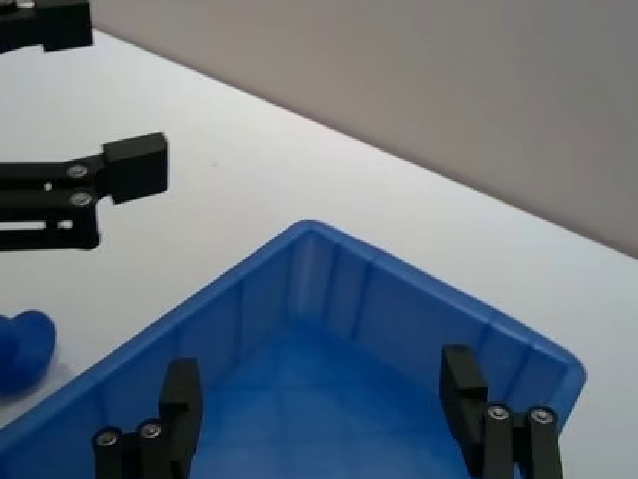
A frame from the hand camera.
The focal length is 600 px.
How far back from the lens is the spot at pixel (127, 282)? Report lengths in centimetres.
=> It's about 41.1 centimetres away.
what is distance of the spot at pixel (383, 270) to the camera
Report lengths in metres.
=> Depth: 0.345 metres.
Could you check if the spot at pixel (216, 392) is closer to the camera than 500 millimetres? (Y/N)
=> Y
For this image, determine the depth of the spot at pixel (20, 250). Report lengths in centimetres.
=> Its depth is about 15.6 centimetres.
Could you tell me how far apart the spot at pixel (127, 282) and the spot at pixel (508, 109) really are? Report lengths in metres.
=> They're about 0.346 metres apart.
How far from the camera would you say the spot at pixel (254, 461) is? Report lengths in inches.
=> The depth is 12.3 inches.
